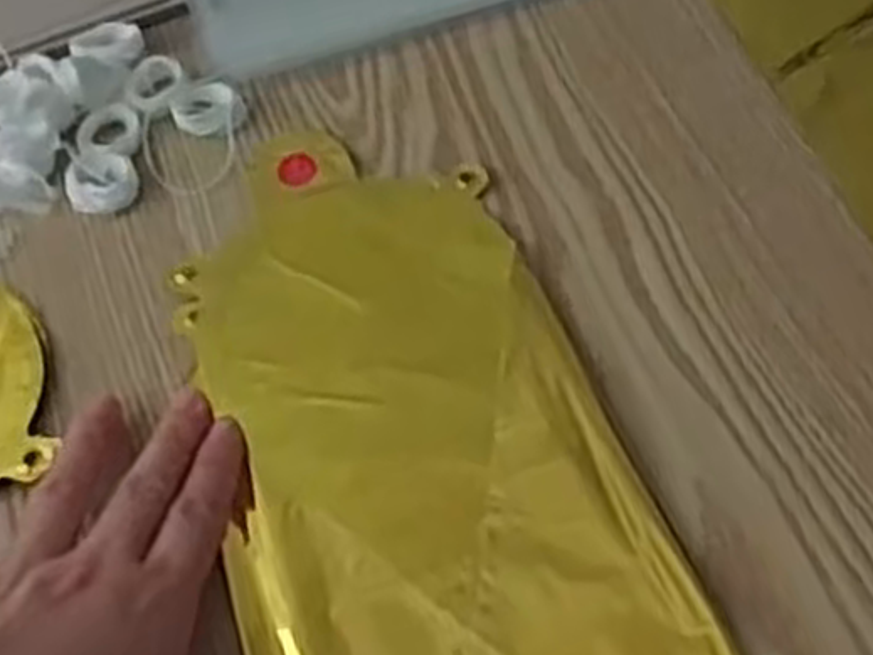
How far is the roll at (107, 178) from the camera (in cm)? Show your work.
Opposite edges: (63, 181), (140, 181)
Actual size: about 3.0 cm
Size in the image = 140 - 63 = 77 px
Focal length: about 1230 px
Depth = focal length * actual size / size in the image = 1230 * 3.0 / 77 = 47.9 cm
